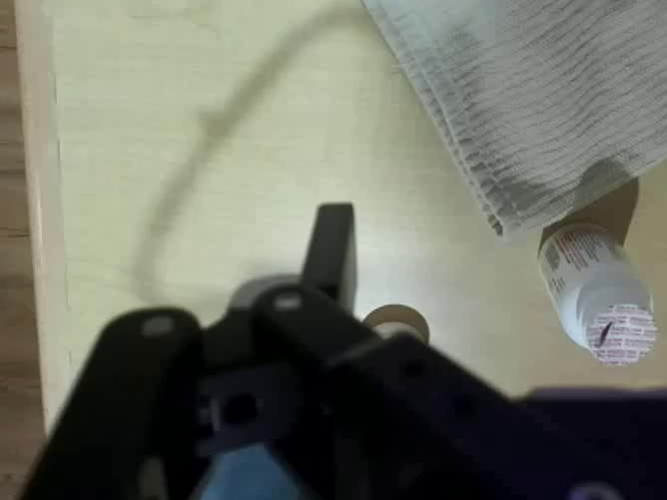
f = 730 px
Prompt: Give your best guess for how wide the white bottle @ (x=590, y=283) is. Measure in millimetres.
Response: about 49mm

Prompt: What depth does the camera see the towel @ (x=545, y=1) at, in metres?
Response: about 0.385m

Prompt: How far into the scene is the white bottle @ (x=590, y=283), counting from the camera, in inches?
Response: about 15.0in

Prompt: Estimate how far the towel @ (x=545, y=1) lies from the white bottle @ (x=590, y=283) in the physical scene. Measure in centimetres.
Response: about 15.0cm

